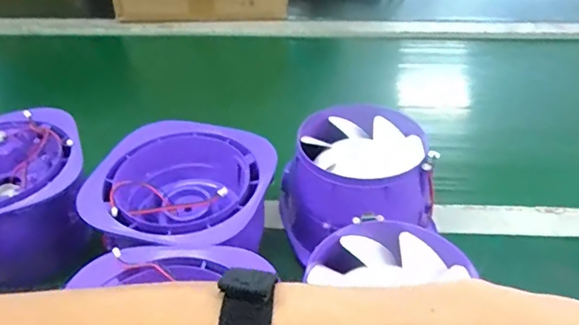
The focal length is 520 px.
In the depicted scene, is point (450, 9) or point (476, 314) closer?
point (476, 314)

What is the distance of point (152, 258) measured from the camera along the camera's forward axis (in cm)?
35.1

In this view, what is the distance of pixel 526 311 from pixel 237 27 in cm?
71.6

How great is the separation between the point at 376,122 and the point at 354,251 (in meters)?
0.155

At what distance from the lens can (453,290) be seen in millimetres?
231

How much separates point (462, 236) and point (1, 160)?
1.393 ft

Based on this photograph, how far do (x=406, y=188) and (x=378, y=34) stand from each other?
49.7cm

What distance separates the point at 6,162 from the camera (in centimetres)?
45.6

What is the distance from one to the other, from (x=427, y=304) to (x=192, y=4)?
704 mm

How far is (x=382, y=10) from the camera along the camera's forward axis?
0.957 m

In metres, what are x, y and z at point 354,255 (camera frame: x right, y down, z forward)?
(0.046, 0.066, 0.366)

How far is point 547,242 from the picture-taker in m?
0.490

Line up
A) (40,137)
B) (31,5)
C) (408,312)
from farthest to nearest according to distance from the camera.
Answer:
(31,5), (40,137), (408,312)

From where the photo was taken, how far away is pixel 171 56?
914 mm

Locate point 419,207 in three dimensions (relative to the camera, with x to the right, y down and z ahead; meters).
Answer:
(0.110, 0.038, 0.439)

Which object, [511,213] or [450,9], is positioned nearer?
[511,213]

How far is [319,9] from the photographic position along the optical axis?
1090mm

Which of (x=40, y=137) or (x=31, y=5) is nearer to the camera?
(x=40, y=137)

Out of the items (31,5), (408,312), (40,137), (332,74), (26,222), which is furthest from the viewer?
(31,5)

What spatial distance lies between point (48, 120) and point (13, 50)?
66.8cm

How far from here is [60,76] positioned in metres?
1.034

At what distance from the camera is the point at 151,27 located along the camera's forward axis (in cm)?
86.8

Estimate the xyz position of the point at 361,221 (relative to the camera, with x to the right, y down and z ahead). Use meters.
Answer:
(0.052, 0.042, 0.373)
